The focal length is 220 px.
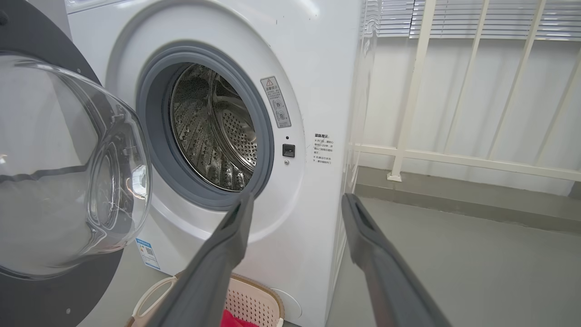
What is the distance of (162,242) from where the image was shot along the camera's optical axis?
65.5 cm

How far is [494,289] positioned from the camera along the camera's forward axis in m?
0.711

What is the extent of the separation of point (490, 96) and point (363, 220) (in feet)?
4.919

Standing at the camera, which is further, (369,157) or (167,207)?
(369,157)

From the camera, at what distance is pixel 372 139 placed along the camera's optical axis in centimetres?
137.8

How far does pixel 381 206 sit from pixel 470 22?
94.9cm

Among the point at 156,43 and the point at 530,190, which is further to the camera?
the point at 530,190

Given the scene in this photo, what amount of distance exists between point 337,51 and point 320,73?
0.119 ft

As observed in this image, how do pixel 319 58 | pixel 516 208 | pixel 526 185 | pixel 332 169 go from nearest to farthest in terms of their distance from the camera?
pixel 319 58, pixel 332 169, pixel 516 208, pixel 526 185

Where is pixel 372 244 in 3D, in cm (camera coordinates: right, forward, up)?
(2.9, 7.7, -2.2)

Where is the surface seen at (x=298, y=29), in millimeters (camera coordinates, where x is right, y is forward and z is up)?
(12, 311, 214)

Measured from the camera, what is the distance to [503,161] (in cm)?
111.6

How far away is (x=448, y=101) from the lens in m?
1.189

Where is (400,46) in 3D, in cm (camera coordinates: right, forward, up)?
(59.2, 116.7, 72.1)

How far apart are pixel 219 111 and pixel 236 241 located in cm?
87.9

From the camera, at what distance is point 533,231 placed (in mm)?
993

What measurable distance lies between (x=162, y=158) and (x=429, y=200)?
1.217 m

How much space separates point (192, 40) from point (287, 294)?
1.865 ft

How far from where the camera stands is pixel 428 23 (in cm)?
96.3

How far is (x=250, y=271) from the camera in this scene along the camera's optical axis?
0.549m

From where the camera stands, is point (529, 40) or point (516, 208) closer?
point (529, 40)

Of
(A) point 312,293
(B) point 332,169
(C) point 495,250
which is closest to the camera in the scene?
(B) point 332,169

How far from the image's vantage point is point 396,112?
1284 mm
